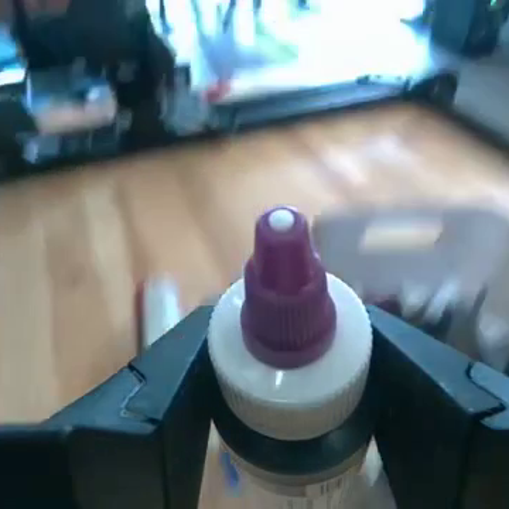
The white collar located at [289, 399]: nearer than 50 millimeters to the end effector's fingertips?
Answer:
yes
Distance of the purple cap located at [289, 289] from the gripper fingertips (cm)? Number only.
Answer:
3.9
